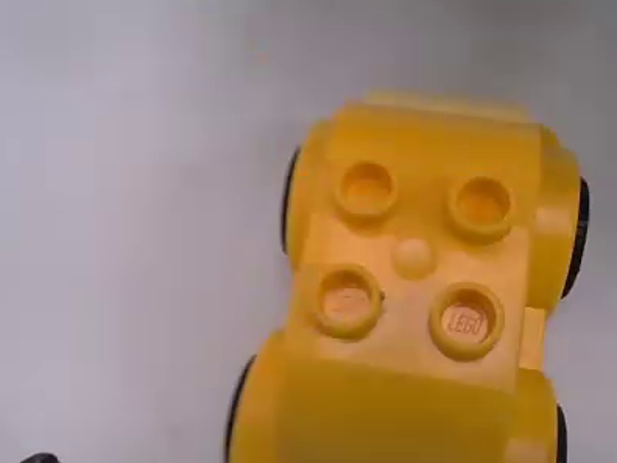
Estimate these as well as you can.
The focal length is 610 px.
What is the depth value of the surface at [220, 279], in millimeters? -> 145 millimeters from the camera.
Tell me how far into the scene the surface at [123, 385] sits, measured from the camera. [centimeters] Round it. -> 14 centimeters or so.
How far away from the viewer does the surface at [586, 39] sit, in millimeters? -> It's about 154 millimeters away.
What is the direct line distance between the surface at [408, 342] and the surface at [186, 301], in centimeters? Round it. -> They're about 8 centimeters apart.
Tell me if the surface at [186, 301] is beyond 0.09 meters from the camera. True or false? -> True
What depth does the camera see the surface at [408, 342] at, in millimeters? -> Its depth is about 77 millimeters.
